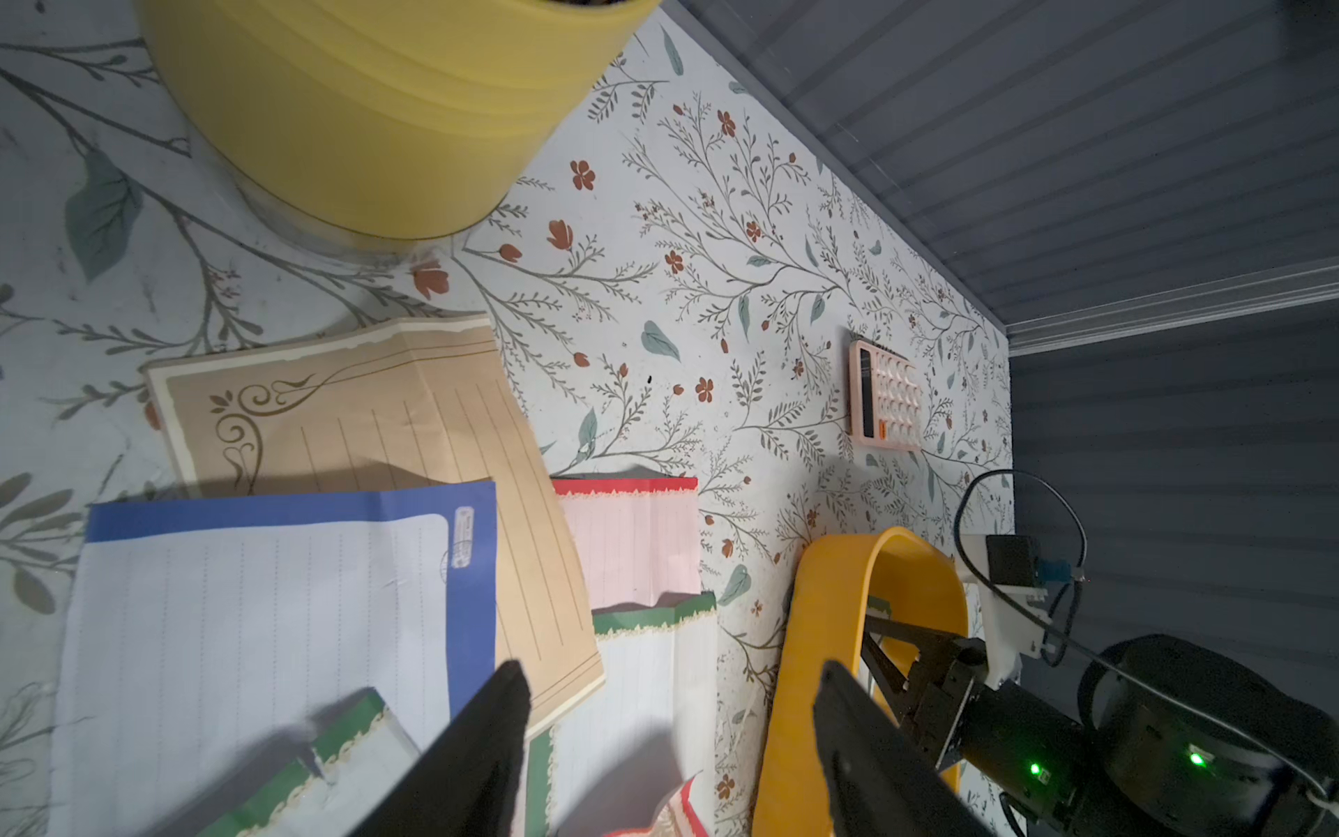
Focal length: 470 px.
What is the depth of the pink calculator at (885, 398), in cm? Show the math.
Actual size ≈ 8.7 cm
Edges: (885, 349), (885, 447)
Size in the image = 447 − 349 = 98 px
Depth = focal length × actual size ÷ size in the image = 470 × 8.7 ÷ 98 = 41.7 cm
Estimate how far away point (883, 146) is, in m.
0.468
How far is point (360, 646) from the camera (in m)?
0.175
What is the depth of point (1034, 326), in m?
0.747
